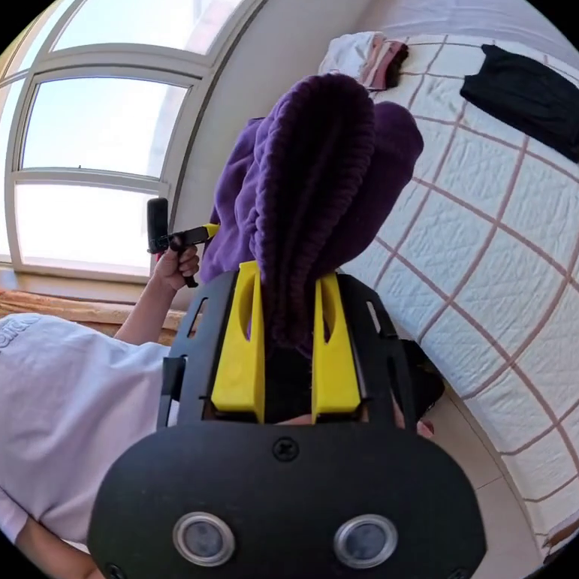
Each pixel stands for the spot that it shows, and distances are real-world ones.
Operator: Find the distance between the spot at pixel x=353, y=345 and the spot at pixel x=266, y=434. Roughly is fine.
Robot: 4 centimetres
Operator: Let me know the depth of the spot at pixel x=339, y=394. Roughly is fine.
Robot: 6 centimetres
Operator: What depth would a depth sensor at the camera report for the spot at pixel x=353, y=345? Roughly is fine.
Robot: 8 centimetres
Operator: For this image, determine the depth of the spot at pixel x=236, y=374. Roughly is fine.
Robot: 7 centimetres
